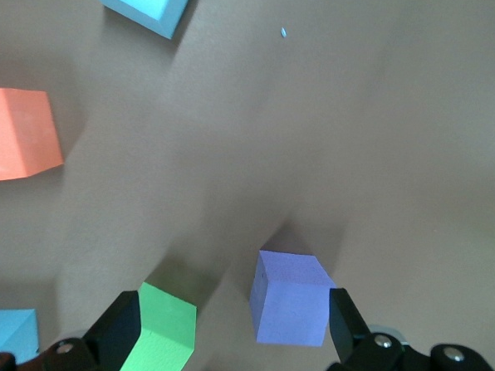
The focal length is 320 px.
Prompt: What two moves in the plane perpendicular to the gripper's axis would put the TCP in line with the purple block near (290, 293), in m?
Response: Right by 0.040 metres, down by 0.047 metres

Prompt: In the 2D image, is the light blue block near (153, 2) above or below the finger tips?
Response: Above

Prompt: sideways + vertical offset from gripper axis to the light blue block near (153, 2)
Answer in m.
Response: Left by 0.056 metres, up by 0.169 metres

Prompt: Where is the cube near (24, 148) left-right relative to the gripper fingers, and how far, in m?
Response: Left by 0.153 metres

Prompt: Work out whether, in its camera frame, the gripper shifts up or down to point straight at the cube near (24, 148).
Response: Up

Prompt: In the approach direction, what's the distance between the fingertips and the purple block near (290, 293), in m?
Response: 0.096 metres

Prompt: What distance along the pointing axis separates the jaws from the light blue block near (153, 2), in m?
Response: 0.067 metres

